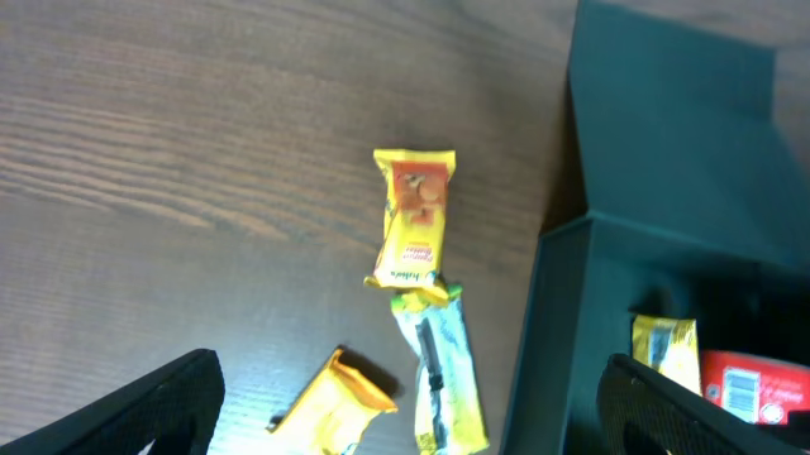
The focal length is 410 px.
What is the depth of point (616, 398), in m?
0.087
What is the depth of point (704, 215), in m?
0.281
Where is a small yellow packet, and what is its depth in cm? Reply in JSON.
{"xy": [342, 400], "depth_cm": 28.2}
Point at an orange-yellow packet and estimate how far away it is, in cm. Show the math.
Position in the image: (418, 171)
Endpoints: (407, 288), (414, 152)
Size in the image = √((414 - 407)² + (288 - 152)²) = 136 px
Physical size ≈ 10.8 cm
Distance = focal length × physical size / size in the image = 410 × 10.8 / 136 = 32.6 cm
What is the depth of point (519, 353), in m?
0.321
